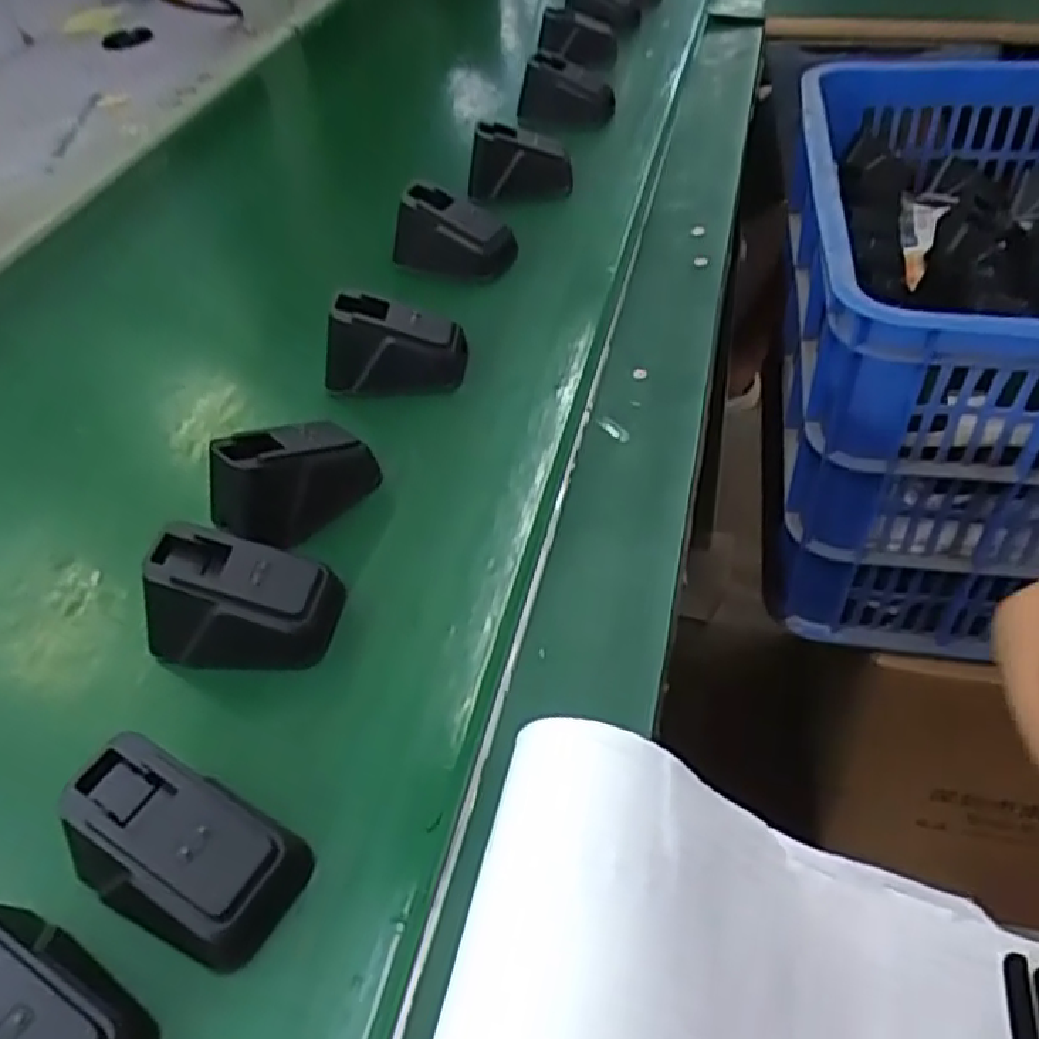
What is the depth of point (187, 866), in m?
0.241
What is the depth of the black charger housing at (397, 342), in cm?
44.6
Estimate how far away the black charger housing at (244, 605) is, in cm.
33.0
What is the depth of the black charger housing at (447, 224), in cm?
52.4
